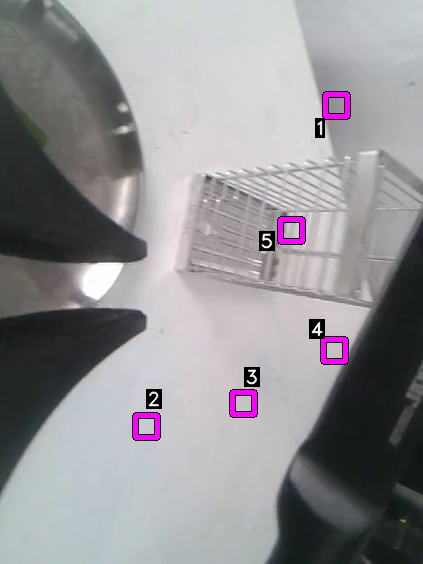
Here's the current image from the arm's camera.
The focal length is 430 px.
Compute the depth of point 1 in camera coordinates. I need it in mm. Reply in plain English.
About 602 mm from the camera.
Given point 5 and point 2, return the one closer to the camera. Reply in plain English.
Point 2, it seems.
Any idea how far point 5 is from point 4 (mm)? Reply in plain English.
Roughly 223 mm.
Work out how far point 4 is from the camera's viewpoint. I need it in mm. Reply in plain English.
Around 656 mm.
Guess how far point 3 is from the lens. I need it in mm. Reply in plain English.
Looks like 502 mm.
